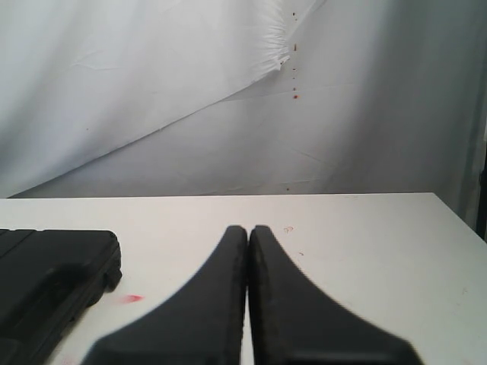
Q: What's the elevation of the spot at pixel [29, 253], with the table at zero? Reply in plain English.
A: It's 6 centimeters up.
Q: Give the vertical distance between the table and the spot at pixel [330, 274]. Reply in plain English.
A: Its height is 0 centimeters.
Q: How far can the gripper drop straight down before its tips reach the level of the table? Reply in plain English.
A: The tips are 23 centimeters up.
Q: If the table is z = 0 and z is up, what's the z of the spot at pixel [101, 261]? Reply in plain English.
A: It's 5 centimeters up.
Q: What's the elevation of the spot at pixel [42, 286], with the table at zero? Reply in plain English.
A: Its height is 5 centimeters.
